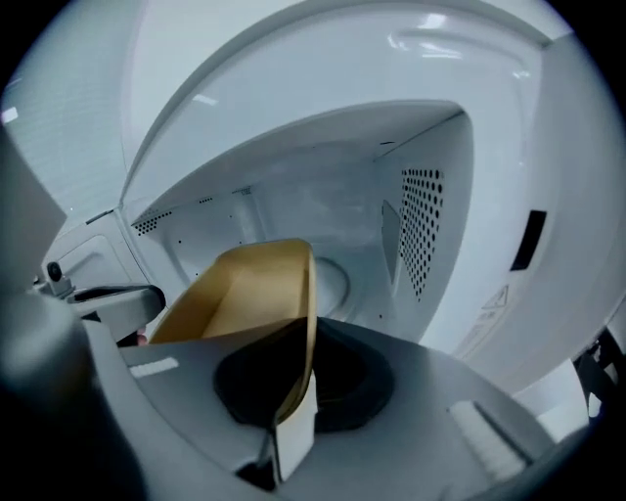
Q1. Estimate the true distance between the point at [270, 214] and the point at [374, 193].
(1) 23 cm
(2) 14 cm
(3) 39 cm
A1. (1) 23 cm

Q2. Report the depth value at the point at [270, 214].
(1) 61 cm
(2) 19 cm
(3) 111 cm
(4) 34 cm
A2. (4) 34 cm

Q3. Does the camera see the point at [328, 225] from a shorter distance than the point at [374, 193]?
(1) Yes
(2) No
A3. (2) No

